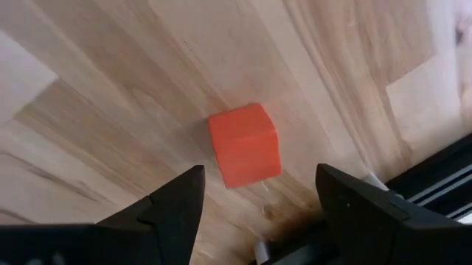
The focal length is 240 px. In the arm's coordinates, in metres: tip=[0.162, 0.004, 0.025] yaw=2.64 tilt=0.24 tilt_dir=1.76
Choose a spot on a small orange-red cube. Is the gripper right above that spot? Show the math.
Small orange-red cube: pixel (243, 144)
Spot straight below the gripper: (258, 160)
Offset right in the image ≈ -0.008 m
Offset up in the image ≈ 0.010 m
Image right, in the arm's axes = (cos(yaw), sin(yaw)) = (cos(2.64), sin(2.64)) = (-0.877, 0.481)
Image up, in the arm's axes = (-sin(yaw), cos(yaw)) = (-0.481, -0.877)
Move = offset right · image right + offset up · image up = -0.008 · (-0.877, 0.481) + 0.010 · (-0.481, -0.877) = (0.002, -0.013) m
Target = tip + move = (0.162, 0.004) + (0.002, -0.013) = (0.164, -0.009) m
Length of the move = √(0.002² + (-0.013)²) = 0.013 m
Lined up (within 0.02 m)? 0.013 < 0.02, so yes
